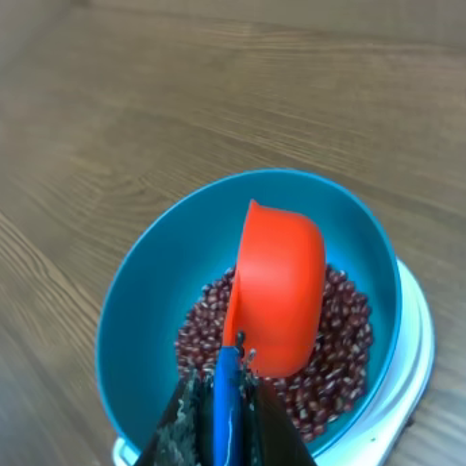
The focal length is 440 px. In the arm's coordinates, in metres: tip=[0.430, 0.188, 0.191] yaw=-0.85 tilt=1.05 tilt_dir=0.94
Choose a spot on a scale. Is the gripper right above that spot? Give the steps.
Scale: at (349, 463)
Where the gripper would land: (238, 402)
Offset right in the picture ≈ -0.005 m (as if seen from straight overhead; perspective puts the point's pixel right of the landing spot)
Offset up in the picture ≈ 0.007 m (as if seen from straight overhead; perspective puts the point's pixel below the landing spot)
Picture right, in the arm's axes = (cos(yaw), sin(yaw)) = (cos(-0.85), sin(-0.85)) = (0.660, -0.751)
Picture up, in the arm's axes = (-sin(yaw), cos(yaw)) = (0.751, 0.660)
Move = offset right × picture right + offset up × picture up = -0.005 × (0.660, -0.751) + 0.007 × (0.751, 0.660) = (0.002, 0.008) m
Goal = tip + move = (0.430, 0.188) + (0.002, 0.008) = (0.432, 0.196) m
Length of the move = √(0.002² + 0.008²) = 0.008 m
Lined up (within 0.02 m)? 0.008 < 0.02, so yes
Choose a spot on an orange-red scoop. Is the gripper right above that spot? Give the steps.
Orange-red scoop: at (274, 305)
Where the gripper would land: (238, 402)
Offset right in the picture ≈ -0.003 m
Offset up in the picture ≈ 0.040 m
Picture right, in the arm's axes = (cos(yaw), sin(yaw)) = (cos(-0.85), sin(-0.85)) = (0.660, -0.751)
Picture up, in the arm's axes = (-sin(yaw), cos(yaw)) = (0.751, 0.660)
Move = offset right × picture right + offset up × picture up = -0.003 × (0.660, -0.751) + 0.040 × (0.751, 0.660) = (0.028, 0.029) m
Goal = tip + move = (0.430, 0.188) + (0.028, 0.029) = (0.458, 0.217) m
Length of the move = √(0.028² + 0.029²) = 0.040 m
Lined up (within 0.02 m)? 0.040 ≥ 0.02, so no
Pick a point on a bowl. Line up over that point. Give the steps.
Bowl: at (181, 255)
Where the gripper would land: (238, 402)
Offset right in the picture ≈ -0.093 m
Offset up in the picture ≈ 0.131 m
Picture right, in the arm's axes = (cos(yaw), sin(yaw)) = (cos(-0.85), sin(-0.85)) = (0.660, -0.751)
Picture up, in the arm's axes = (-sin(yaw), cos(yaw)) = (0.751, 0.660)
Move = offset right × picture right + offset up × picture up = -0.093 × (0.660, -0.751) + 0.131 × (0.751, 0.660) = (0.037, 0.156) m
Goal = tip + move = (0.430, 0.188) + (0.037, 0.156) = (0.467, 0.344) m
Length of the move = √(0.037² + 0.156²) = 0.160 m
Lined up to begin with (within 0.02 m)? 0.160 ≥ 0.02, so no
